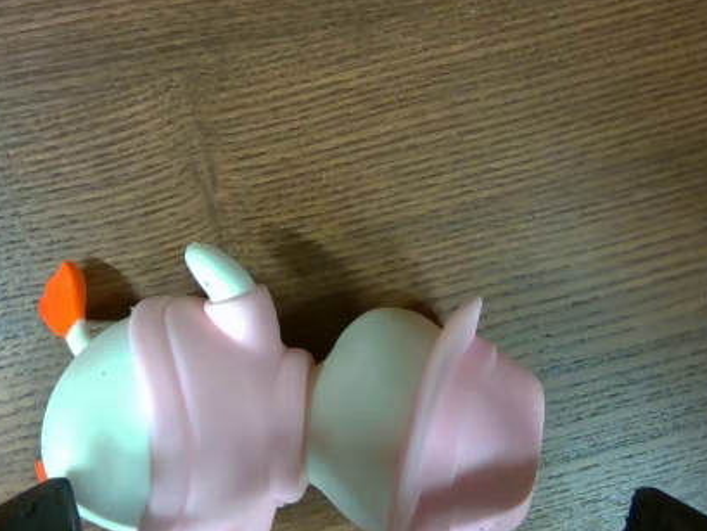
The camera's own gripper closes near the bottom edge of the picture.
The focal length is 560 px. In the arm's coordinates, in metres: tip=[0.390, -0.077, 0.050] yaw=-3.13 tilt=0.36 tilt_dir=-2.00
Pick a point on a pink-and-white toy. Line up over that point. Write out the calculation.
Pink-and-white toy: pixel (199, 419)
Where the gripper would land: (348, 471)
Error right in the picture ≈ -0.029 m
Error up in the picture ≈ 0.010 m
Picture right, in the arm's axes = (cos(yaw), sin(yaw)) = (cos(-3.13), sin(-3.13)) = (-1.000, -0.012)
Picture up, in the arm's axes = (-sin(yaw), cos(yaw)) = (0.012, -1.000)
Move = error right × picture right + error up × picture up = -0.029 × (-1.000, -0.012) + 0.010 × (0.012, -1.000) = (0.029, -0.010) m
Goal = tip + move = (0.390, -0.077) + (0.029, -0.010) = (0.419, -0.087) m
Length of the move = √(0.029² + (-0.010)²) = 0.031 m
Lined up before moving (within 0.02 m)? 0.031 ≥ 0.02, so no
